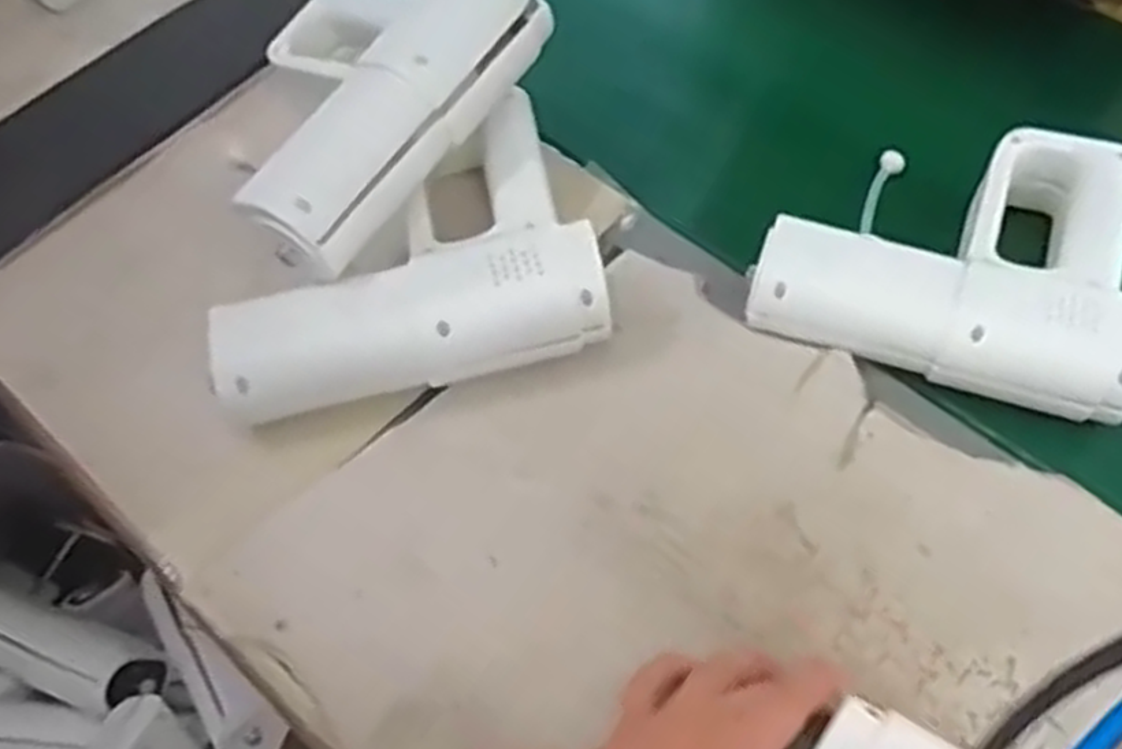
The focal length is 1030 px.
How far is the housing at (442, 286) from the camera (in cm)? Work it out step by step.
Edge pixels: (224, 409), (589, 222)
Actual size ≈ 23.5 cm
Size in pixels = √((589 − 224)² + (409 − 222)²) = 410 px
Distance from the camera = focal length × actual size ÷ size in pixels = 1030 × 23.5 ÷ 410 = 59.0 cm
